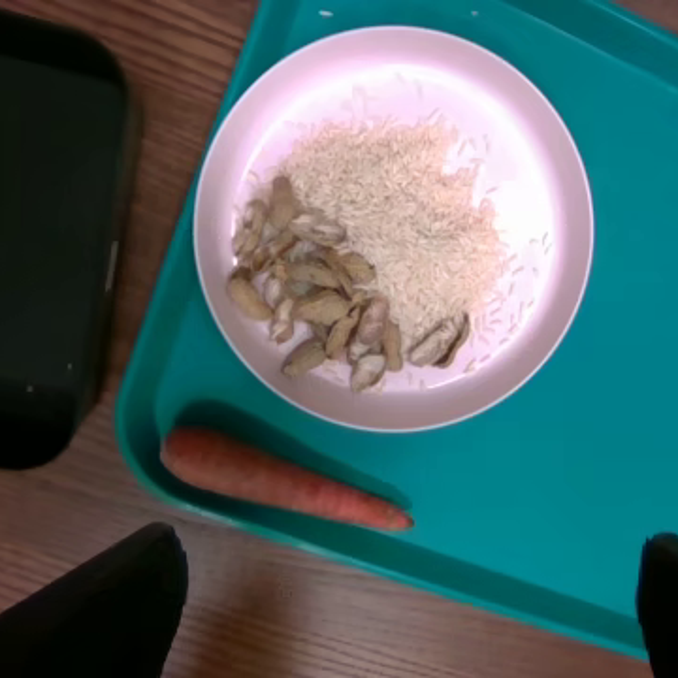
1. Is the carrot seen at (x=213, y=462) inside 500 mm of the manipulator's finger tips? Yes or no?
Yes
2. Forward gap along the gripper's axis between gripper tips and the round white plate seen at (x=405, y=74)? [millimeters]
242 mm.
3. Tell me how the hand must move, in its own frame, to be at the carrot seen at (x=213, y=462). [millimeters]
Move 93 mm left, 105 mm down and 160 mm forward.
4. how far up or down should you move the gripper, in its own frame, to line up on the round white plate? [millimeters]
Target offset 58 mm up.
